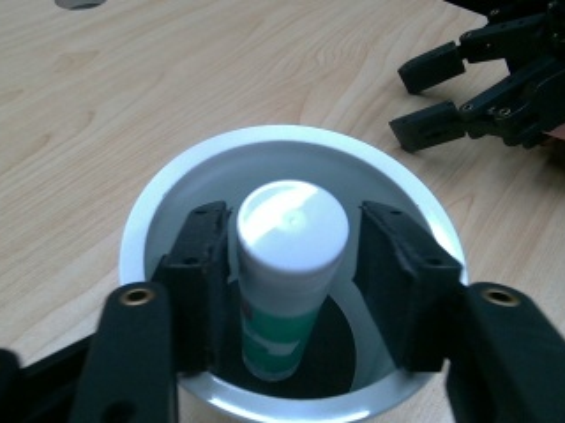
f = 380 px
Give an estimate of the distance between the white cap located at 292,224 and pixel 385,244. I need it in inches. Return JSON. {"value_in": 0.8}
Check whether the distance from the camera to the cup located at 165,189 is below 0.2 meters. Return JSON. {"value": true}
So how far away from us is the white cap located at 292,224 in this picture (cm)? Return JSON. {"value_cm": 8.4}
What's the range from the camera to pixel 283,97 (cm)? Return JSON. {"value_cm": 28.0}
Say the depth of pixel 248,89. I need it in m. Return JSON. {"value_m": 0.283}
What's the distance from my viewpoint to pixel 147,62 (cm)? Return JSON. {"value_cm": 29.4}
